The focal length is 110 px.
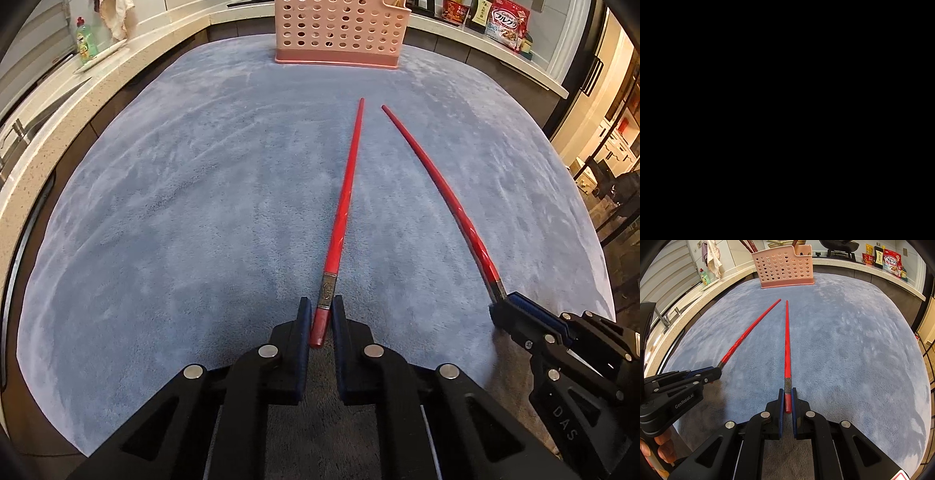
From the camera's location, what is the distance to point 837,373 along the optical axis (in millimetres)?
132

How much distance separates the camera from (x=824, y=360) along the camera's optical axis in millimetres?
145

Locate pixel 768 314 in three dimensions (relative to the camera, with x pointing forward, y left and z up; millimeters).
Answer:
(222, 41, 105)

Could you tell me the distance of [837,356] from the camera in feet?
0.475

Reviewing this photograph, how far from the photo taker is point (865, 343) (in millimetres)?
149

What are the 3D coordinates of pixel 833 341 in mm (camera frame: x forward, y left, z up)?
(159, -68, 34)

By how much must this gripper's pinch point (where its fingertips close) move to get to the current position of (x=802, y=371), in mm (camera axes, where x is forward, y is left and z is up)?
(13, -17, 27)

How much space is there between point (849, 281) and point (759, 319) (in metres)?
0.392

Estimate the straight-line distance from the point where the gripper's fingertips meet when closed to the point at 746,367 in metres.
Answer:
0.075

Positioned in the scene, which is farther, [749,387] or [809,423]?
[749,387]

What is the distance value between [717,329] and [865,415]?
0.325 m

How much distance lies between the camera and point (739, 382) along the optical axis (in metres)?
0.145

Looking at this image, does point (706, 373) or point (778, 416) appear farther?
point (706, 373)

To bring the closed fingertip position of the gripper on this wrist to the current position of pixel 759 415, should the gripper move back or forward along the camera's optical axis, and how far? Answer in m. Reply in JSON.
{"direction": "back", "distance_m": 0.058}

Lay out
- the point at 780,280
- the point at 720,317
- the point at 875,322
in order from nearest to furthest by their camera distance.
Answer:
the point at 875,322 → the point at 720,317 → the point at 780,280

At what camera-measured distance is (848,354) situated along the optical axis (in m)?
0.143

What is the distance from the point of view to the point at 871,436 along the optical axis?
0.083 m

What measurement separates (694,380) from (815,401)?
0.458 ft

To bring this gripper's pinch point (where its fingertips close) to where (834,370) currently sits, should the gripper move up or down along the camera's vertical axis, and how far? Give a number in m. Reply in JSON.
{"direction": "up", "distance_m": 0.029}

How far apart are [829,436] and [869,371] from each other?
0.115 meters

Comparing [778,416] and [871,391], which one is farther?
[871,391]

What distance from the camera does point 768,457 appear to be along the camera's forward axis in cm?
9.1

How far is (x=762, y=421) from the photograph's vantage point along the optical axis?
6.7 cm

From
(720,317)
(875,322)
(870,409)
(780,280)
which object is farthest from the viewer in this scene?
(780,280)

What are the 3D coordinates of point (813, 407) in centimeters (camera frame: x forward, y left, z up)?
(11.6, -2.7, -4.7)

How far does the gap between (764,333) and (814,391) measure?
12.9 centimetres

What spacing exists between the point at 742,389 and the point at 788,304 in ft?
0.665
